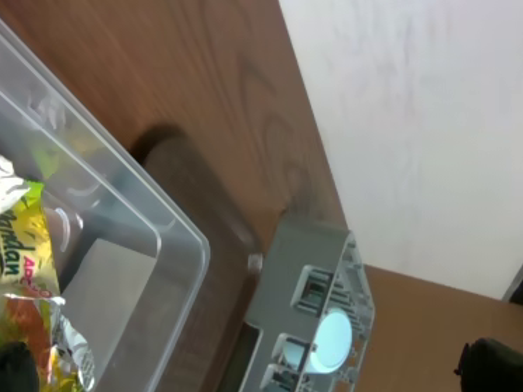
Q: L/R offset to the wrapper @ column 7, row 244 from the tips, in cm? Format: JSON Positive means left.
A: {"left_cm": 12.5}
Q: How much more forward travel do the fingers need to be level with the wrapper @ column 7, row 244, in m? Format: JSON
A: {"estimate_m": 0.134}
